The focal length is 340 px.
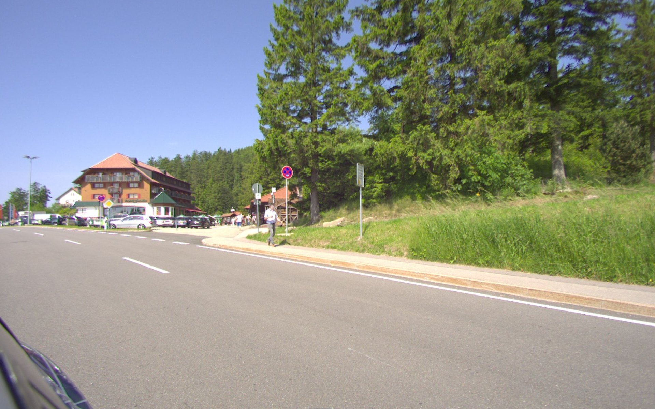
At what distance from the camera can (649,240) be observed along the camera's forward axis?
23.0ft

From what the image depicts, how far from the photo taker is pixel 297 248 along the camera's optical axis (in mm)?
14136

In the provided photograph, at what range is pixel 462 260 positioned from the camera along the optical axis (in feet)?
30.0

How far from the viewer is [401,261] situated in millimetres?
9728

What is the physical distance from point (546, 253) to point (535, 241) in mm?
427

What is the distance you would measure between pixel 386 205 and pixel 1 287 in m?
16.2

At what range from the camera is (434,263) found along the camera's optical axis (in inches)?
371

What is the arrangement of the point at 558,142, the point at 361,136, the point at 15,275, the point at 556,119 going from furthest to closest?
the point at 361,136
the point at 558,142
the point at 556,119
the point at 15,275

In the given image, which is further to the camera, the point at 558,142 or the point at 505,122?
the point at 558,142

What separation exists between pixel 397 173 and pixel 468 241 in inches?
481

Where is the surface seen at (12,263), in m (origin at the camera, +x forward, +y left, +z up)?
(10.91, 9.92, -1.87)

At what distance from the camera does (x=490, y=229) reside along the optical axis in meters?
8.93

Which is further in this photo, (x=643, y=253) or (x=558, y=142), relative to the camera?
(x=558, y=142)

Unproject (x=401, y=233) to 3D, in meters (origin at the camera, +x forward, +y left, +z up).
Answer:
(12.51, -2.91, -1.07)

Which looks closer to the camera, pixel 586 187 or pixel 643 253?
pixel 643 253

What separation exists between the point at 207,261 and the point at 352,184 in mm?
12297

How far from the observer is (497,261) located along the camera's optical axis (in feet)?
28.2

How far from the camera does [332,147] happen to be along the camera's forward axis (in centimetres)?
1991

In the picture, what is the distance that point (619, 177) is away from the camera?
18.1m

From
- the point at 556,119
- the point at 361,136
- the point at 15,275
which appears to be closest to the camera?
the point at 15,275

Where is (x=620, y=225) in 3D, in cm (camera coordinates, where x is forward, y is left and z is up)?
(758, -663, -47)

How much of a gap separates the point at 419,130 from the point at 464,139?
7.80 feet

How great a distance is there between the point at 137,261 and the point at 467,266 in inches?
384
